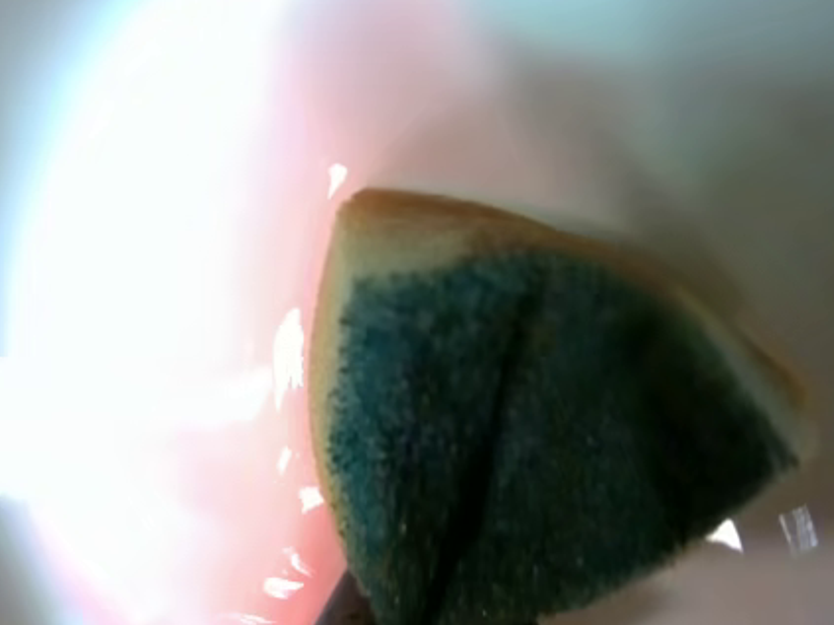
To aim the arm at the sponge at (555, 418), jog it 1.7 centimetres right and 2.7 centimetres up.
